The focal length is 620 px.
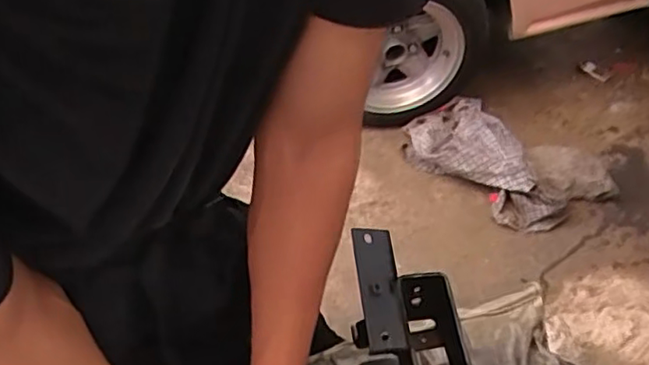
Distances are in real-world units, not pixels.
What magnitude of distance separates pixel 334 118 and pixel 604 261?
4.423 feet

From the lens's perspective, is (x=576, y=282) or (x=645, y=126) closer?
(x=576, y=282)

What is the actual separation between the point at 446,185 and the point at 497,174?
14.5 centimetres

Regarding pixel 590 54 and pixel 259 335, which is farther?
pixel 590 54

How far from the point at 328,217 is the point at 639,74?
1.881 metres

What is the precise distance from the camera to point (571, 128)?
1878 mm

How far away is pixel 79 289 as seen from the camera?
43.6 cm

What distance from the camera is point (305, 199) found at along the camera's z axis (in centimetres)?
42.9

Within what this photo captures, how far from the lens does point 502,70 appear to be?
199.6 cm

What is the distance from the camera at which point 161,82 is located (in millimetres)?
295

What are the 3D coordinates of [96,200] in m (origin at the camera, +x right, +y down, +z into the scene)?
(-0.125, 0.010, 0.338)

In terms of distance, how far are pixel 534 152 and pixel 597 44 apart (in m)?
0.696

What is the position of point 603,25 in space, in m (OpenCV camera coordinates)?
(0.935, -0.528, 2.112)

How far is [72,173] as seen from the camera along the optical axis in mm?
312

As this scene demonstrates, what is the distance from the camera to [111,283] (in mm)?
448

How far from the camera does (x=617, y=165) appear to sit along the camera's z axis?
1.763m

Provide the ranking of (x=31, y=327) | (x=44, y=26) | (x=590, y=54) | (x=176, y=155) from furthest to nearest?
(x=590, y=54)
(x=31, y=327)
(x=176, y=155)
(x=44, y=26)

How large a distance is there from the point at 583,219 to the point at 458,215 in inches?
12.51

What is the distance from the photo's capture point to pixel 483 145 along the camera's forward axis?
1606 millimetres

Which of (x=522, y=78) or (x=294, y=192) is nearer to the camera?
(x=294, y=192)

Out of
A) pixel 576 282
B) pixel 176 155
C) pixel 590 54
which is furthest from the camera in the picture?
pixel 590 54

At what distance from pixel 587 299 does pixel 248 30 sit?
54.16 inches

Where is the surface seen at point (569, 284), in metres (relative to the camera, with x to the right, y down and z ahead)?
(0.582, 0.243, 1.493)
